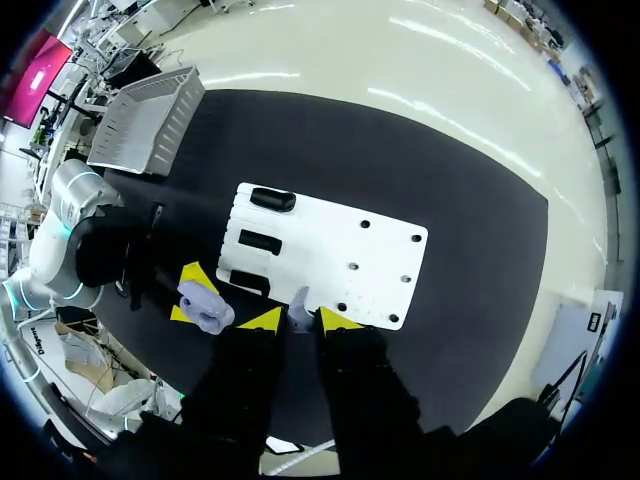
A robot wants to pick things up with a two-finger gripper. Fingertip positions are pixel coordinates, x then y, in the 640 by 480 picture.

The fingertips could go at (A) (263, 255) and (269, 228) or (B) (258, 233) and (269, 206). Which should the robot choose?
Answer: A

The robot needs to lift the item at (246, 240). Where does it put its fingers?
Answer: [[260, 255], [268, 227]]

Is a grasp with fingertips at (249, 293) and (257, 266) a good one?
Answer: Yes

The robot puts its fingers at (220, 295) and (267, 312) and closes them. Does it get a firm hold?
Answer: No

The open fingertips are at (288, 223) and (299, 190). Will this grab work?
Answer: Yes

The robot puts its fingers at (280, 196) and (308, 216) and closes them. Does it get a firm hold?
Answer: No

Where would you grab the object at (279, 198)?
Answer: [[272, 218], [281, 187]]

